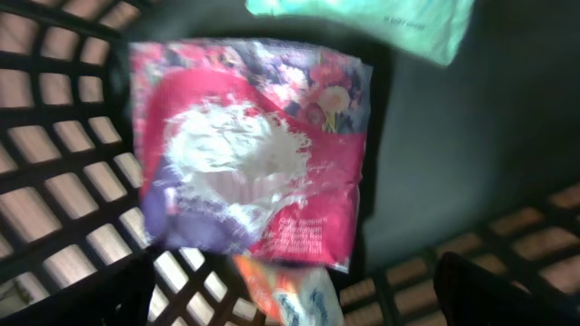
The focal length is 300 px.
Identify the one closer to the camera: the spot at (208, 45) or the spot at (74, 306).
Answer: the spot at (74, 306)
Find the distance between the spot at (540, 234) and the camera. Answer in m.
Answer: 0.160 meters
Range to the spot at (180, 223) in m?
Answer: 0.170 meters
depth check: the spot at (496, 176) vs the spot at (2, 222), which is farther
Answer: the spot at (496, 176)
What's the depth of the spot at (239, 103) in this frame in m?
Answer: 0.150 meters
